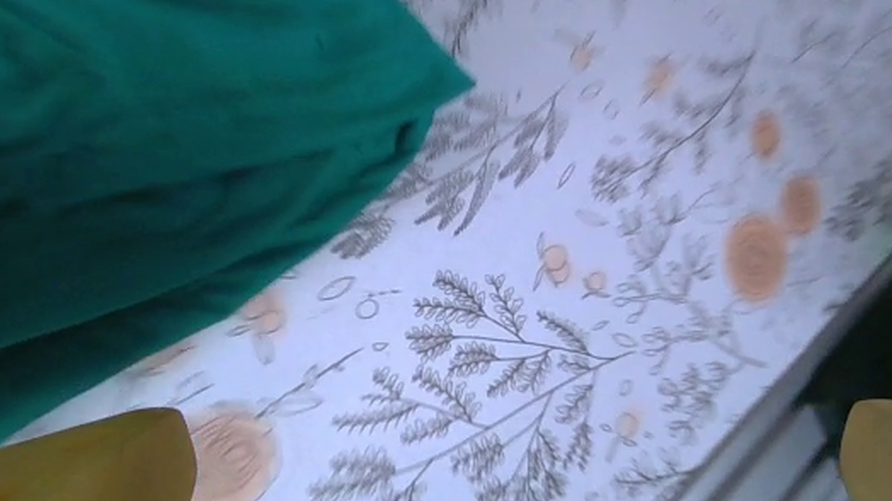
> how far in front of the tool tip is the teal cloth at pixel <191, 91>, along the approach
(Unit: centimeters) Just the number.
9.3
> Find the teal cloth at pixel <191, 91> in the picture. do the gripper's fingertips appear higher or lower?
lower
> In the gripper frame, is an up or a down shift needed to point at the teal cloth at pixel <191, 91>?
up
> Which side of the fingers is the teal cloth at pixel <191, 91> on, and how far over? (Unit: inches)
3.2 left
